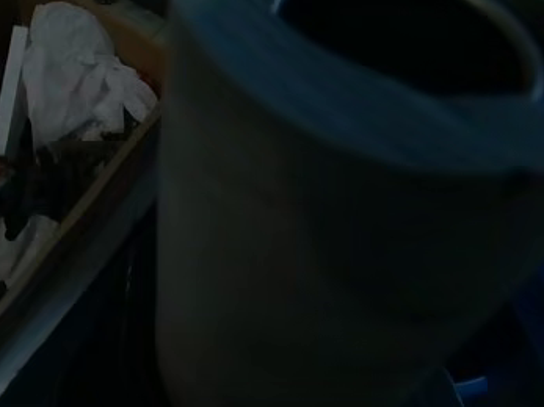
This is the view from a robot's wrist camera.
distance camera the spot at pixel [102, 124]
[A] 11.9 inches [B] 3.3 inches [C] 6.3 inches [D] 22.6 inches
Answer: [D] 22.6 inches
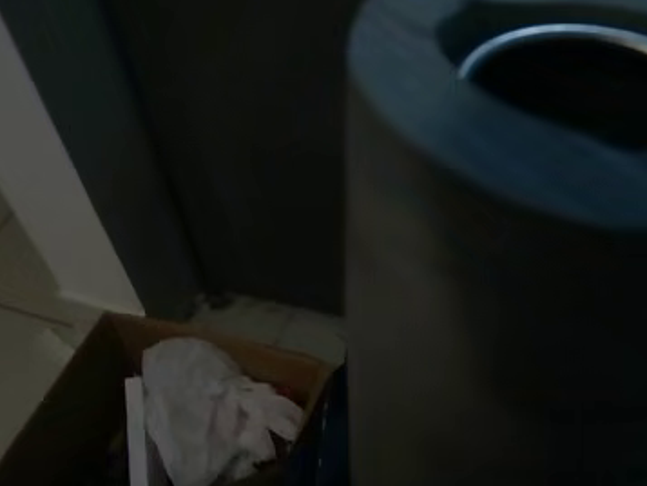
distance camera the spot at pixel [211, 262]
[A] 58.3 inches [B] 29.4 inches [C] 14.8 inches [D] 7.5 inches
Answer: [B] 29.4 inches
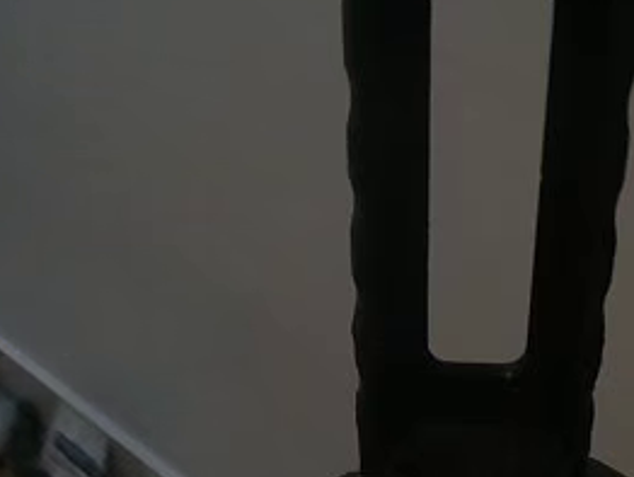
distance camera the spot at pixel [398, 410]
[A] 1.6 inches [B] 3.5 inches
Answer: [B] 3.5 inches
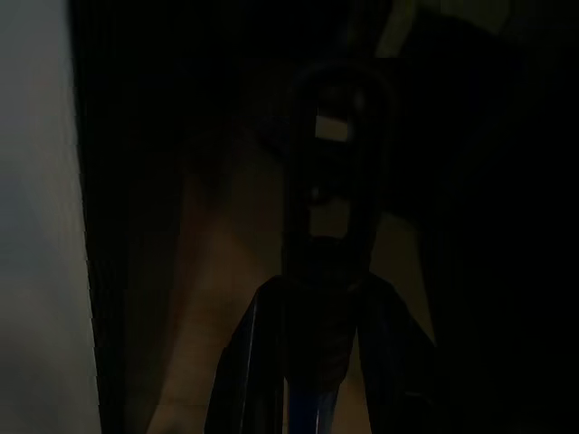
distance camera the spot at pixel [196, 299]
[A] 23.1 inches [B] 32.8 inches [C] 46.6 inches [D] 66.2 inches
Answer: [B] 32.8 inches
